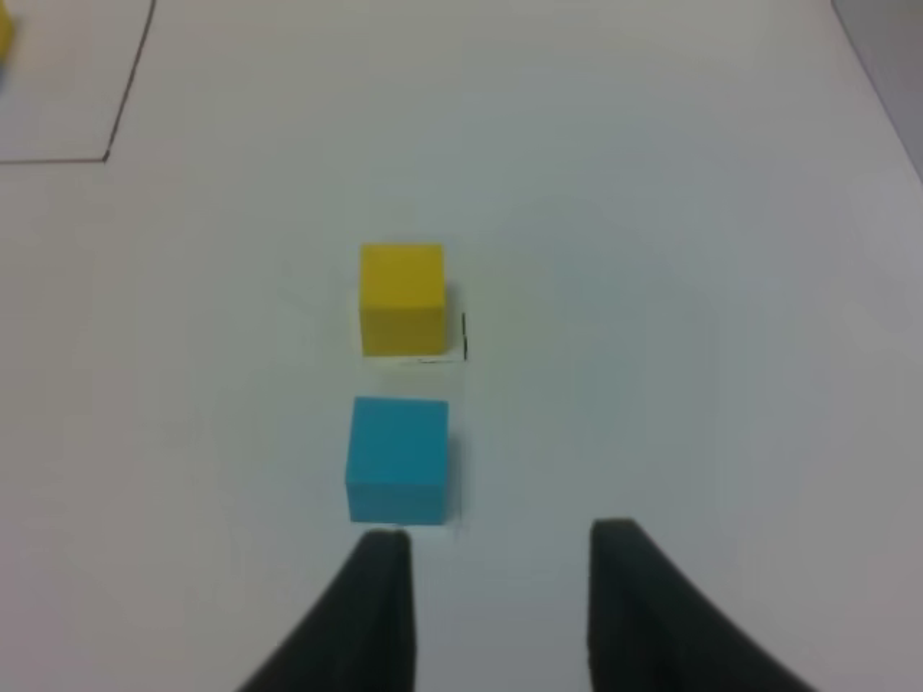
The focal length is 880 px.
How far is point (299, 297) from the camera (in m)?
0.464
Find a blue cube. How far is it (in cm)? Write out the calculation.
Position in the image: (398, 438)
Opposite edges: (395, 524), (400, 400)
Apparent size = sqrt((400 - 395)**2 + (524 - 400)**2) = 124 px
True size ~ 5.4 cm
Distance from the camera = focal length * true size / apparent size = 880 * 5.4 / 124 = 38.3 cm
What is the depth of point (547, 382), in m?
0.439
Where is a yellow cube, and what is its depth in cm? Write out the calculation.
Position in the image: (401, 281)
Opposite edges: (403, 245), (403, 355)
Apparent size = 355 - 245 = 110 px
True size ~ 5.4 cm
Distance from the camera = focal length * true size / apparent size = 880 * 5.4 / 110 = 43.2 cm
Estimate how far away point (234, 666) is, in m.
0.345
